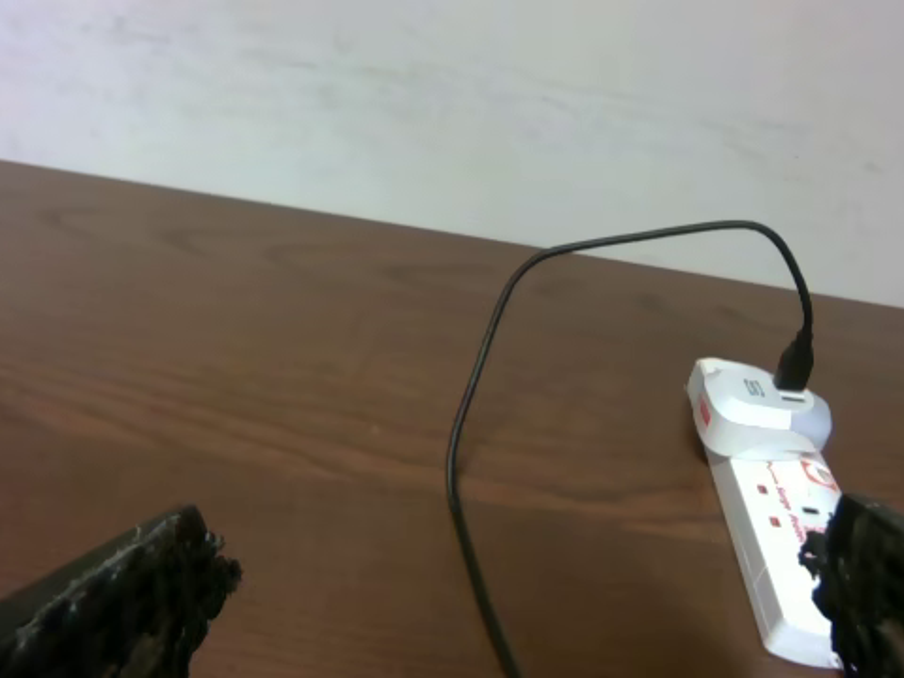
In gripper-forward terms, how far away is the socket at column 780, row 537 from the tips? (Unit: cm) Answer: 16.1 centimetres
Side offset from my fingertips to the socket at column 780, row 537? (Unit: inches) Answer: 5.3 inches to the right
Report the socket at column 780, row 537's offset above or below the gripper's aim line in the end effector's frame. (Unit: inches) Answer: 5.7 inches down
